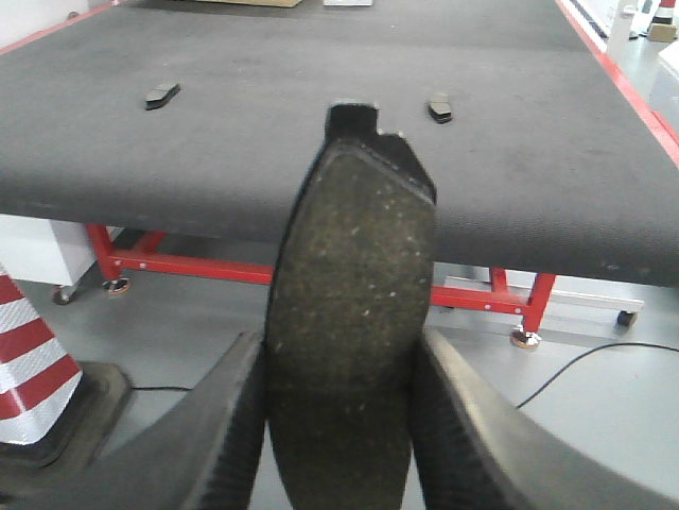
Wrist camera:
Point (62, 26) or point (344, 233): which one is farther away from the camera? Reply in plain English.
Ranking point (62, 26) and point (344, 233) by depth, the farther comes out as point (62, 26).

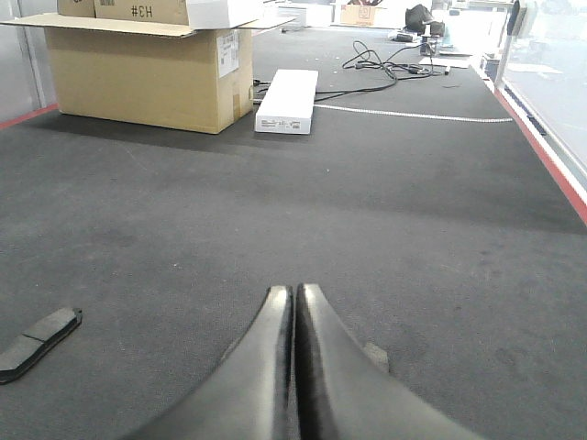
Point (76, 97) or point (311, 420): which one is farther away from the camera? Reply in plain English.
Ranking point (76, 97) and point (311, 420) by depth, the farther comes out as point (76, 97).

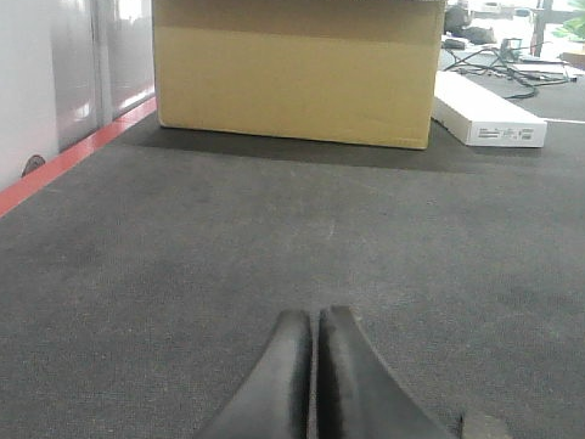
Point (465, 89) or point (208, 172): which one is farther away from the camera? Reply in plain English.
Ranking point (465, 89) and point (208, 172) by depth, the farther comes out as point (465, 89).

